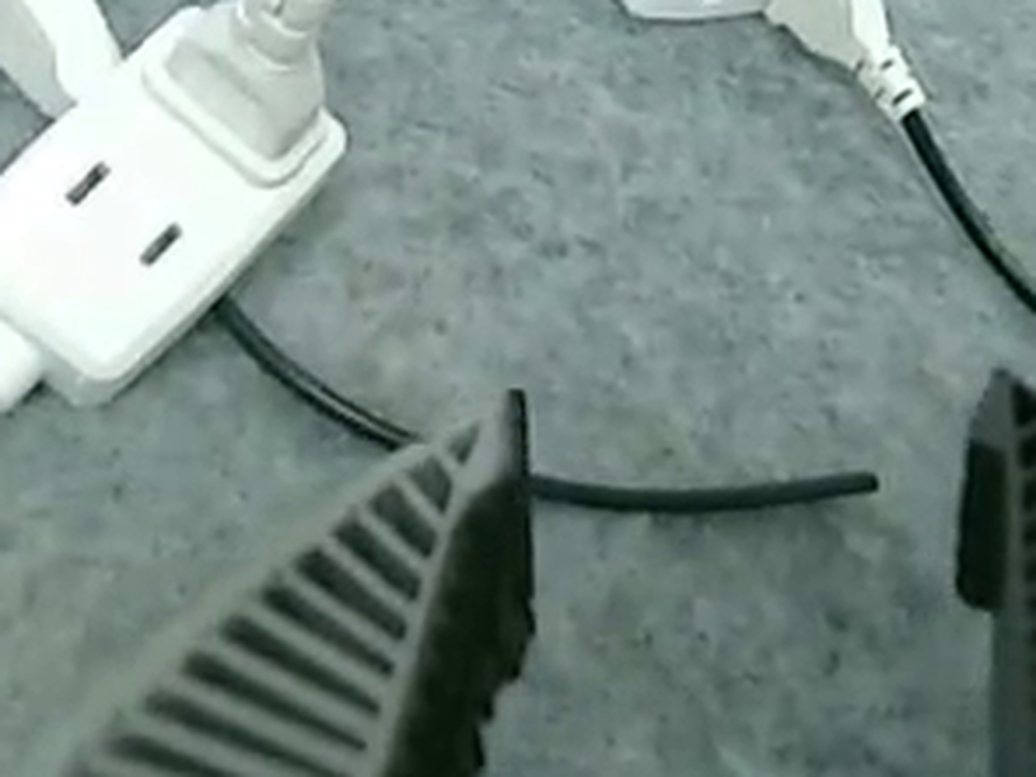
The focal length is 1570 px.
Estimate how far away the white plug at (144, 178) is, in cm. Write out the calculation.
True size ≈ 3.0 cm
Endpoints: (75, 109), (239, 272)
Size in pixels = √((239 − 75)² + (272 − 109)²) = 231 px
Depth = focal length × true size ÷ size in pixels = 1570 × 3.0 ÷ 231 = 20.4 cm
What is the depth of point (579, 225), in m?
0.273
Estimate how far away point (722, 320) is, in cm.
27.2
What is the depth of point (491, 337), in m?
0.247
